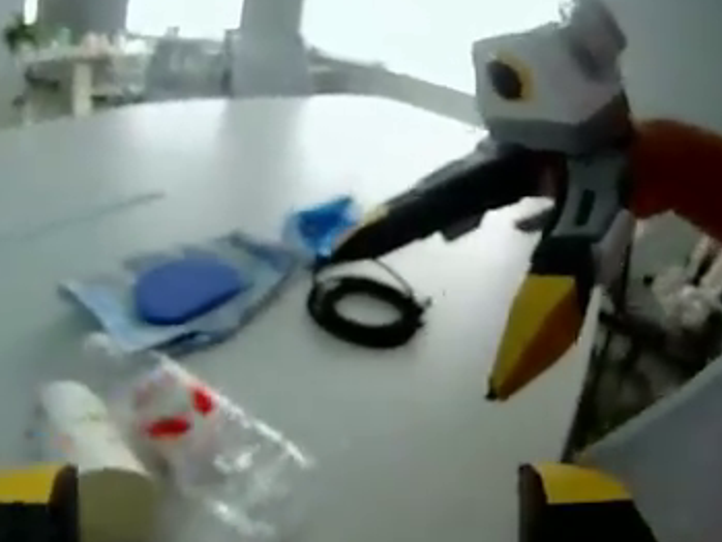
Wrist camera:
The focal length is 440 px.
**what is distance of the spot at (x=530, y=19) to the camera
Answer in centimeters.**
about 194.2 centimeters

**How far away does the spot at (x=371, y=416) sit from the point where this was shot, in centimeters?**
about 31.3 centimeters

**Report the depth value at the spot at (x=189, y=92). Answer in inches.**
about 96.5 inches

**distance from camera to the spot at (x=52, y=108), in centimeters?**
about 291.5 centimeters

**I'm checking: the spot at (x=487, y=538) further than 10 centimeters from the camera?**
yes

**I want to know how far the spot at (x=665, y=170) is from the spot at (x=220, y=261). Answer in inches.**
about 15.3 inches

